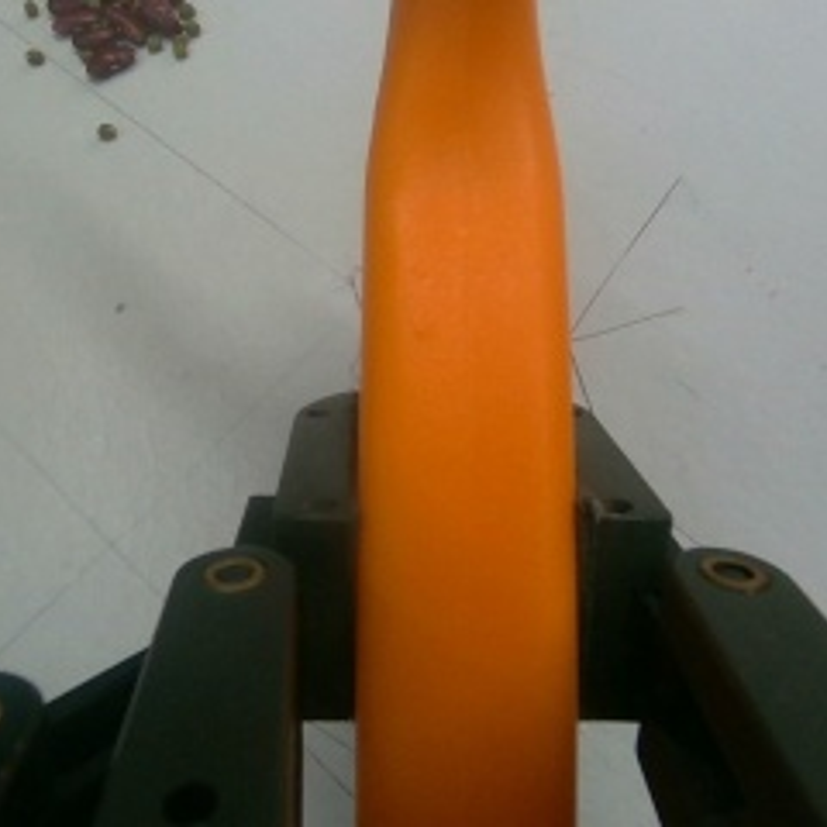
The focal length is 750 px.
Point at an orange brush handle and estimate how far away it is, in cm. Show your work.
Position in the image: (466, 473)
Edges: (363, 413), (570, 413)
Apparent size = 570 − 363 = 207 px
Physical size ≈ 2.2 cm
Distance from the camera = focal length × physical size ÷ apparent size = 750 × 2.2 ÷ 207 = 8.0 cm
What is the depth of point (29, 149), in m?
0.23
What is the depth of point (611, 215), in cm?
21.1
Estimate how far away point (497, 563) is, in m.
0.07
